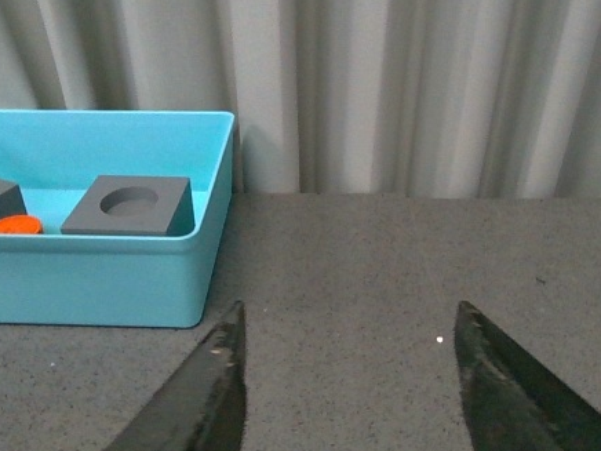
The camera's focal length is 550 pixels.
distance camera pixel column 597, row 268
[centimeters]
Roughly 54.0 centimeters.
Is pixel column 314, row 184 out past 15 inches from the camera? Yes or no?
yes
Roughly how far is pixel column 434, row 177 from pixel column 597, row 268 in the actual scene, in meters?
Approximately 0.207 meters.
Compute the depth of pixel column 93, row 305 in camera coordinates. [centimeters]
Depth: 45.0 centimeters.
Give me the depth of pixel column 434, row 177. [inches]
26.3 inches or so.
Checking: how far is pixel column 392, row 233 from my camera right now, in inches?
23.1 inches.
